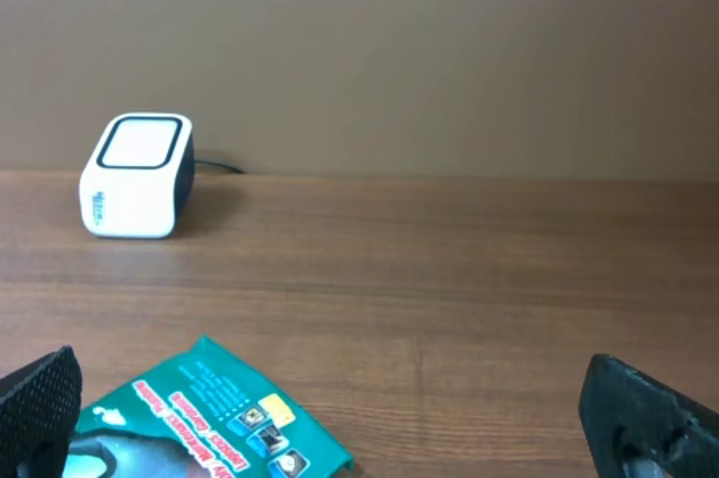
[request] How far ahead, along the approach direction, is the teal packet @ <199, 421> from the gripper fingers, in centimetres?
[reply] Roughly 13.1 cm.
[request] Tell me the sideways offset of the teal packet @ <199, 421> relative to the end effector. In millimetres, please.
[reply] I'd say 73 mm to the left.
